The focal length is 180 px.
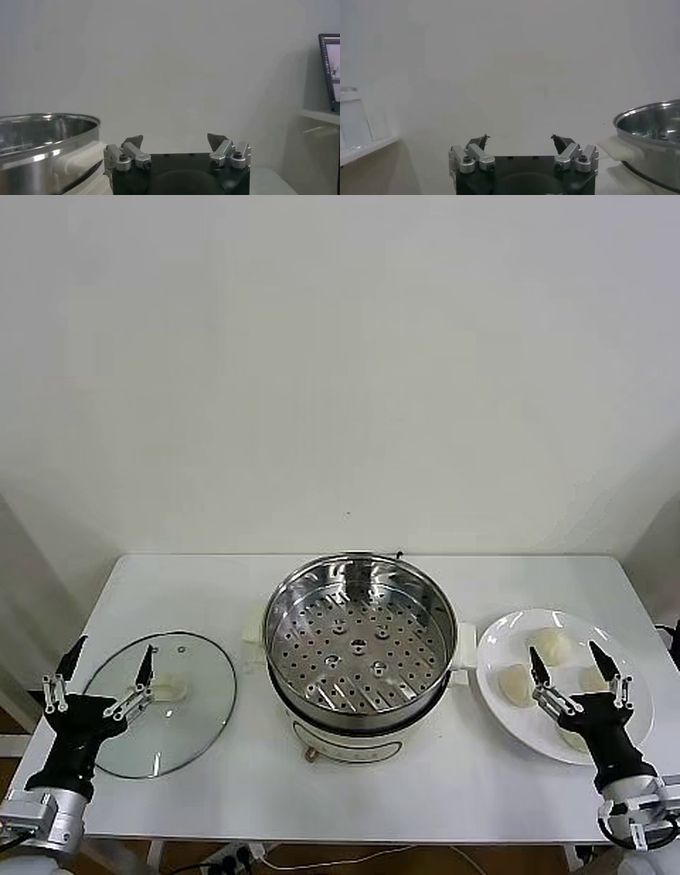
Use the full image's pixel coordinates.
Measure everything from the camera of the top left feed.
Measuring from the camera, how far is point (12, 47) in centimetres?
64.8

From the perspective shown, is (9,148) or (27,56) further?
(27,56)

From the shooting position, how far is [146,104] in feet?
2.125

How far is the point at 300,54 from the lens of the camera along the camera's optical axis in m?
0.565

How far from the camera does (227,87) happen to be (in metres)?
0.591

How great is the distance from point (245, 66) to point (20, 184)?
0.604 metres

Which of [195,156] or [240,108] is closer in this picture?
[195,156]

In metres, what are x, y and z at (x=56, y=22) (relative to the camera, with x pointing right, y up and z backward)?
(-0.412, 0.281, -0.626)

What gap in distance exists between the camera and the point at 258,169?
24.13 inches

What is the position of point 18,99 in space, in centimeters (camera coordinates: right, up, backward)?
(-59.9, 0.3, -67.8)

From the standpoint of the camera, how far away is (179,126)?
64.1cm

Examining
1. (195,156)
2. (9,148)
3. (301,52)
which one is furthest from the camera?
(301,52)

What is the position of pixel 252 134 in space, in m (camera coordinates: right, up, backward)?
(0.286, -0.120, -0.612)

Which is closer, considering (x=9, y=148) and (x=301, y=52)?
(x=9, y=148)

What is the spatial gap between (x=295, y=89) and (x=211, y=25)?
355mm

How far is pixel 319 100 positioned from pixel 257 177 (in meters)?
0.333

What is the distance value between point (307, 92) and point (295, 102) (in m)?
0.050

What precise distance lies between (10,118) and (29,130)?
0.047 meters

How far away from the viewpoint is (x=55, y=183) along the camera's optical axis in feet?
0.770

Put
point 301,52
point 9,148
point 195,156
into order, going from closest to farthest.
point 195,156
point 9,148
point 301,52

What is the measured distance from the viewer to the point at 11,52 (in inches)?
25.64

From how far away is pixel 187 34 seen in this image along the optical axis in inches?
22.94

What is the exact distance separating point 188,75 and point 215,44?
0.135 meters
